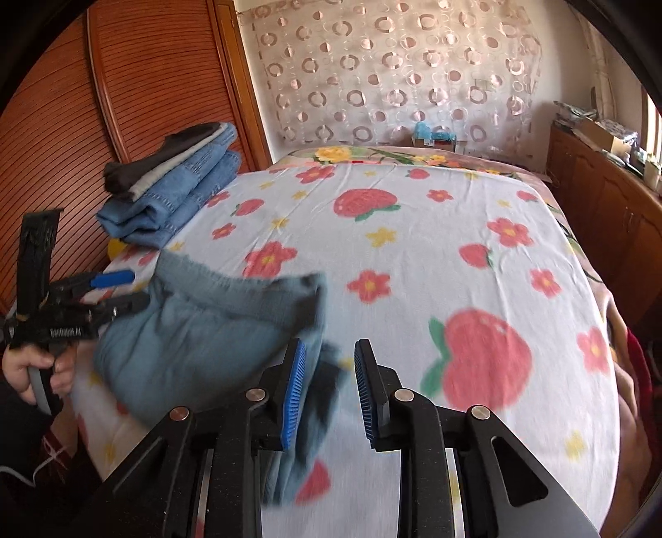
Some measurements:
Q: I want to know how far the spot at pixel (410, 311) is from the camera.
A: Around 0.18 meters.
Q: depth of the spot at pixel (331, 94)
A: Around 1.58 meters.
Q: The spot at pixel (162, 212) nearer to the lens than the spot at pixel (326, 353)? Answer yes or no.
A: No.
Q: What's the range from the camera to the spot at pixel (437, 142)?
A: Around 1.49 meters.
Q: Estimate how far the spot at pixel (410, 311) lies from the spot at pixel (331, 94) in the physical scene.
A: Around 2.02 meters.
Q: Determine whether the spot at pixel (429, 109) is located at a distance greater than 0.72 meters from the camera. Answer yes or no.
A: Yes.
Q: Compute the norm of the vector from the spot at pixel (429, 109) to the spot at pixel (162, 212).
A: Around 1.85 meters.
